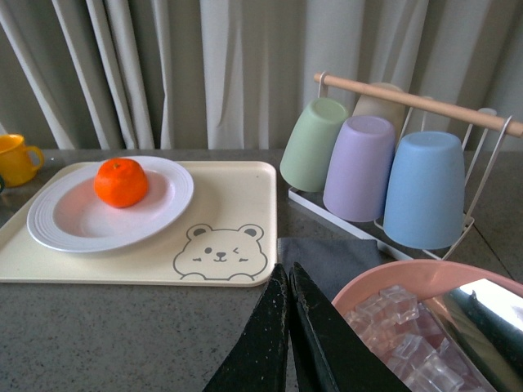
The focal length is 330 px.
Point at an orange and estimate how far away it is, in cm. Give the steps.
Pixel: (120, 179)
Edge pixels: (121, 158), (121, 207)
Size in pixels = 207 − 158 = 49 px
Physical size ≈ 7.4 cm
Distance = focal length × physical size ÷ size in pixels = 330 × 7.4 ÷ 49 = 49.8 cm
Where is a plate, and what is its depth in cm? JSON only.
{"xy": [68, 218], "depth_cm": 44.9}
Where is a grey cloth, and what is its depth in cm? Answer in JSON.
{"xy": [333, 261], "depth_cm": 37.9}
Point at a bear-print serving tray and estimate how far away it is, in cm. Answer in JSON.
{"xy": [221, 242], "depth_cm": 42.7}
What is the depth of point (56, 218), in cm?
43.3
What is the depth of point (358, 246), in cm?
39.4
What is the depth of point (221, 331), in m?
0.32
